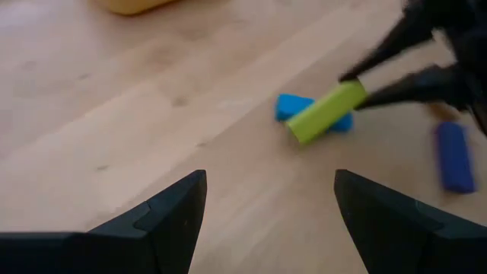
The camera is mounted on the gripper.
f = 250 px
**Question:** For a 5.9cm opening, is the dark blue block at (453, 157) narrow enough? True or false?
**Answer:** True

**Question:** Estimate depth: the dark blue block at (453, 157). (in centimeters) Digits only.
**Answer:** 25.0

